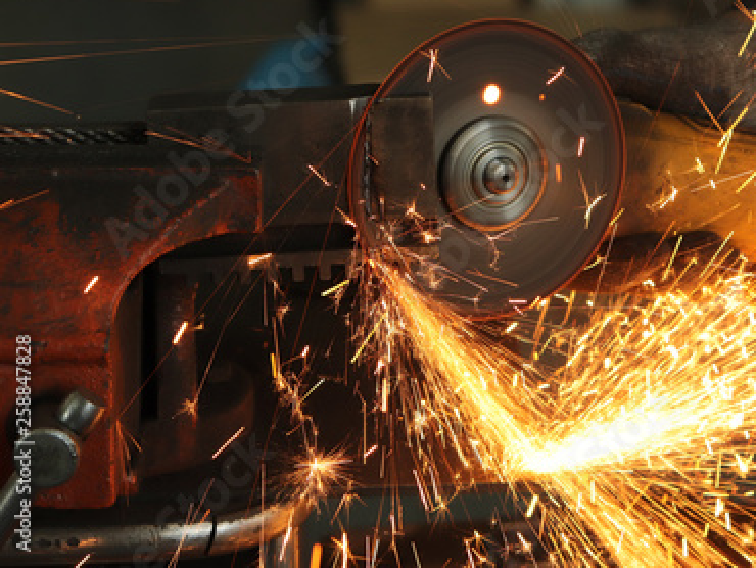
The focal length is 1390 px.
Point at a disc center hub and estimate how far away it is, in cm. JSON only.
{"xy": [493, 172], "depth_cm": 57.5}
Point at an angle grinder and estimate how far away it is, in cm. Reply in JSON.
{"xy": [564, 168], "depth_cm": 59.6}
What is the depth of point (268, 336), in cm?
66.8
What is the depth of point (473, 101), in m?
0.587
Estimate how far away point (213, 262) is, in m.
0.561
